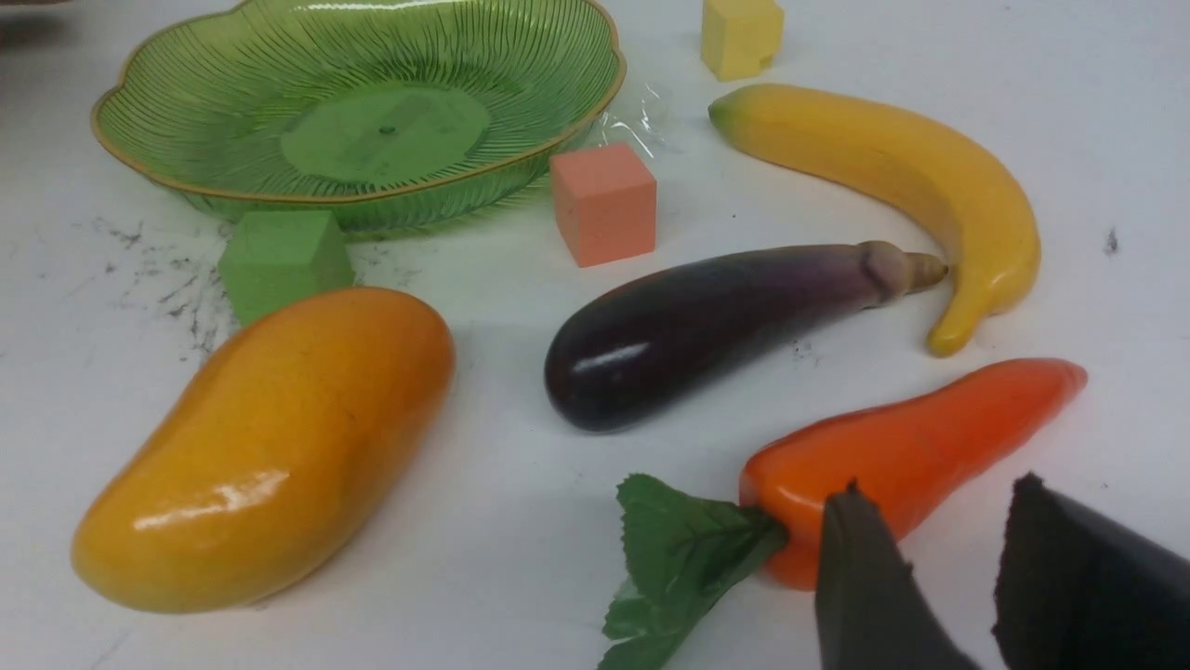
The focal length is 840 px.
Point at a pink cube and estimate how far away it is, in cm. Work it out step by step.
Pixel: (605, 184)
Endpoints: (596, 148), (617, 259)
Span in pixels = √((617 - 596)² + (259 - 148)²) = 113 px
Real span ≈ 4.7 cm
Depth = focal length × real span / span in pixels = 840 × 4.7 / 113 = 34.9 cm
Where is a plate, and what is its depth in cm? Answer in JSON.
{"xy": [377, 110], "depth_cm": 46.0}
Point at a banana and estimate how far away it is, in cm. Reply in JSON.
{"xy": [852, 140], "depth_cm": 37.0}
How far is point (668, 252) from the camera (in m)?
0.36
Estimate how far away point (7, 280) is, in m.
0.36
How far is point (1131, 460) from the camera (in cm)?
27.4
